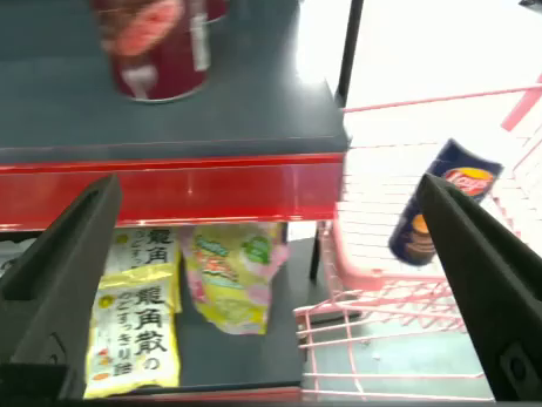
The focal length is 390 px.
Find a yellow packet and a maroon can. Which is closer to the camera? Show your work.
Yellow packet: pixel (134, 353), depth ≈ 49.8 cm
Maroon can: pixel (151, 19), depth ≈ 20.4 cm
Comparison: 20.4 < 49.8
Closer to the camera: maroon can
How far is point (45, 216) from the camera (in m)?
0.214
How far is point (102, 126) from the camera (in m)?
0.217
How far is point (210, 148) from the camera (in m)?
0.203
